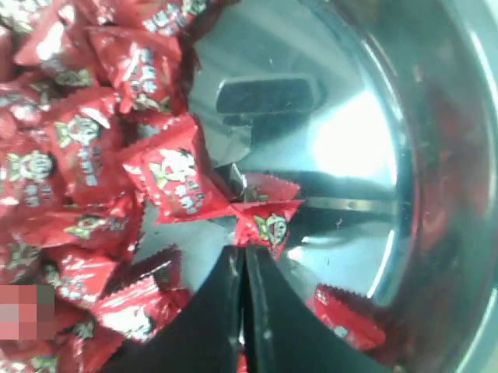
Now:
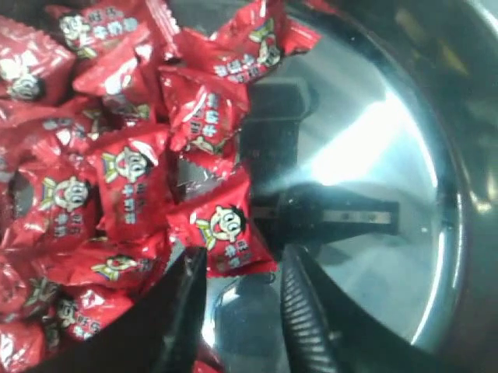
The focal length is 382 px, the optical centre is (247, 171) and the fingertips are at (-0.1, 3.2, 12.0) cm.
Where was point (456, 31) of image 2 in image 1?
out of view
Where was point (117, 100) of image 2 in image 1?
[53, 66]
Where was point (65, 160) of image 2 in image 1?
[28, 136]
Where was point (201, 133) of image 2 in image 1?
[142, 90]
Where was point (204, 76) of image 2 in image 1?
[132, 32]
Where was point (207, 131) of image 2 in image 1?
[147, 87]
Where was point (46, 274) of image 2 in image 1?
[23, 239]
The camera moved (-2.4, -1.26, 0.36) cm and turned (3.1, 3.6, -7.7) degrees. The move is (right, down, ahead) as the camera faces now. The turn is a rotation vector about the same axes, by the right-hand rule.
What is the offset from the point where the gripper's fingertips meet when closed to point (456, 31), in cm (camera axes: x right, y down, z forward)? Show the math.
Same point in image 1: out of view, so can't triangulate
Estimated depth ~ 10.3 cm
Right of the camera ~ 5.5 cm
Down from the camera ~ -3.7 cm
From the fingertips = (right, down, depth) - fingertips = (5.5, -3.7, 10.3) - (-0.1, 3.2, 12.0) = (5.6, -6.9, -1.7) cm
Is that point where the fingertips would close? no
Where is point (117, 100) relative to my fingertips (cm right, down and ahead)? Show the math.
Same point in image 1: (53, 66)
Lens distortion: small
Corrected for the turn = (53, 66) rotated by (-3.1, -3.6, 7.7) degrees = (40, 58)
Parallax in x = 40 - 117 = -77 px
Pixels from centre = 40 - 247 = -207 px
Depth = (focal length * move right - pixels from centre * move ahead) / parallax = (382 * (-2.4) - (-207) * 0.36) / (-77) = (-916.8 - (-74.52)) / (-77) = -842.28 / (-77) = 10.9 cm
Right of the camera = (x - centre x) * depth / focal length = (117 - 247) * 10.9 / 382 = -3.7 cm
Down from the camera = (y - centre y) * depth / focal length = (100 - 171) * 10.9 / 382 = -2.0 cm
From the fingertips = (right, down, depth) - fingertips = (-3.7, -2.0, 10.9) - (-0.1, 3.2, 12.0) = (-3.6, -5.2, -1.1) cm
Is that point where the fingertips would close? no
